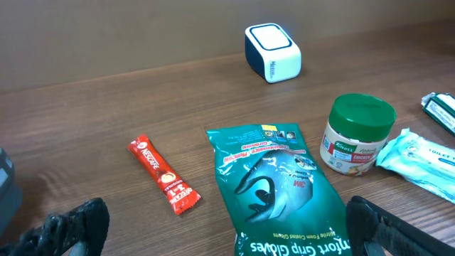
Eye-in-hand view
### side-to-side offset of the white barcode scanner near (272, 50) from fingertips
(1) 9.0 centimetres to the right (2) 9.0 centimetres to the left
(1)

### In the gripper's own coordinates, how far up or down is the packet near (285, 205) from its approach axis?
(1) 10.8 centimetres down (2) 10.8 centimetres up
(1)

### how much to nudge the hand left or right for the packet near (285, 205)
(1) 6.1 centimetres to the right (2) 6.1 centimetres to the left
(1)

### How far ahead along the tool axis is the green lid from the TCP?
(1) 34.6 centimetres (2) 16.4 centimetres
(2)

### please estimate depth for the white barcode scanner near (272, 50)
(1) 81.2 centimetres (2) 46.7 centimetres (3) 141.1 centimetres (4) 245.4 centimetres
(2)

